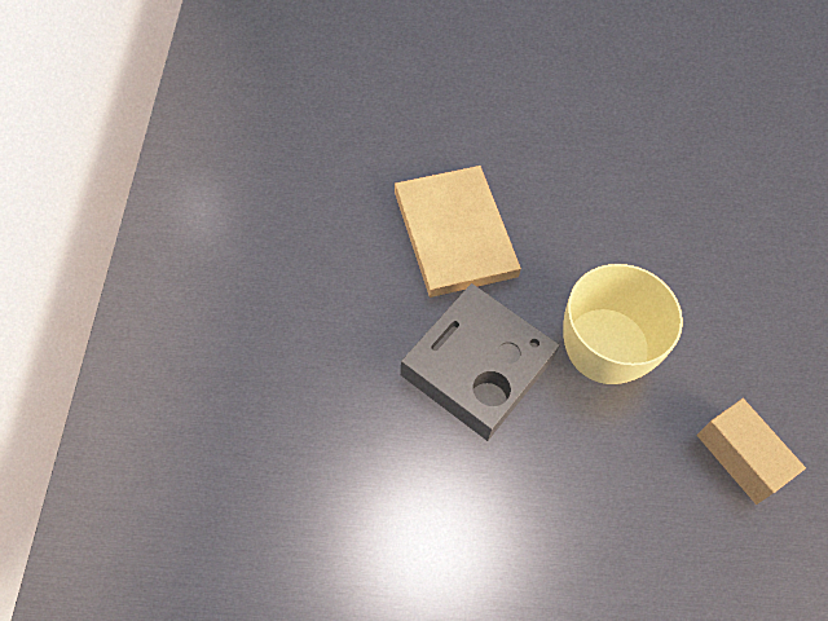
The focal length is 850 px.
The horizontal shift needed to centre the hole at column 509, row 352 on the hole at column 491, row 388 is 47 mm.
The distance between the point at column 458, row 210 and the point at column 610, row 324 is 224 mm.
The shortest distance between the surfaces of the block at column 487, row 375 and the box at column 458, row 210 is 13 mm.
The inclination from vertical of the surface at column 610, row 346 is 90°.
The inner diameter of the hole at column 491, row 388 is 40 mm.
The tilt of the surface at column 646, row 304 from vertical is 10°.
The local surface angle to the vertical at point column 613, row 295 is 13°.
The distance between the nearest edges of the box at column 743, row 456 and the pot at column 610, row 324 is 78 mm.
